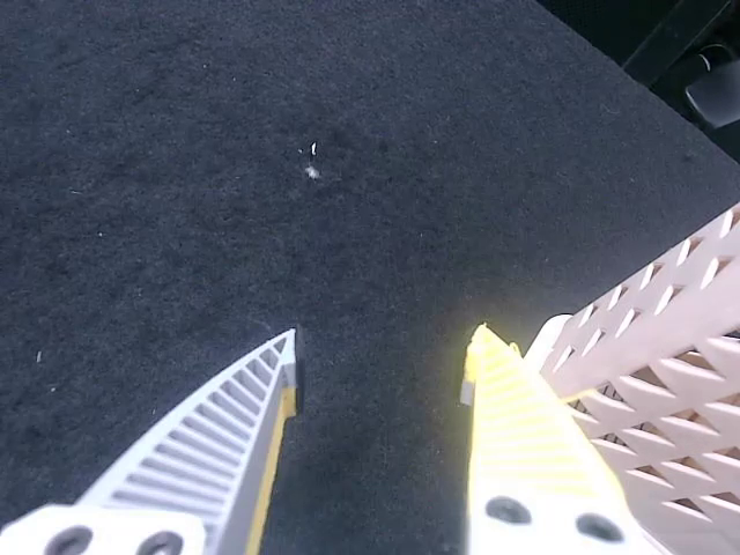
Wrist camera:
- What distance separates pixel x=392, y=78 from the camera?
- roughly 28.7 cm
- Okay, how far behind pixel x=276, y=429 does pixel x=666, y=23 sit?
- roughly 39.0 cm
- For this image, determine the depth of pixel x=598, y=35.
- roughly 54.0 cm
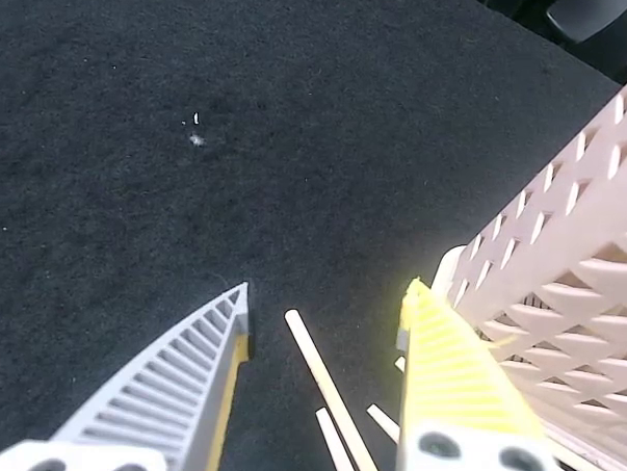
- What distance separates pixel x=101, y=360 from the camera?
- roughly 16.9 cm
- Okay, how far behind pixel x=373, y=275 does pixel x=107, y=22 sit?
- roughly 3.5 cm
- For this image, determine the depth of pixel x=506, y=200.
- roughly 26.7 cm
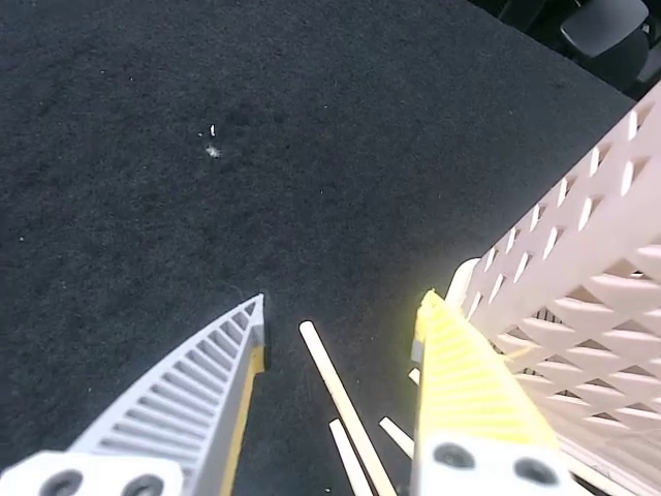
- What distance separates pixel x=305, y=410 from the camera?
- roughly 17.9 cm
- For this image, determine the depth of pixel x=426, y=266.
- roughly 22.9 cm
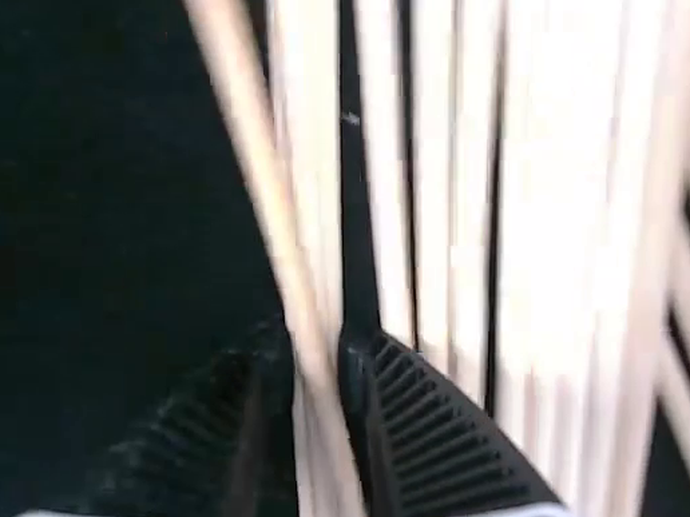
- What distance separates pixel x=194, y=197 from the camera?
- roughly 11.5 cm
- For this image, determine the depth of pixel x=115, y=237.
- roughly 11.8 cm
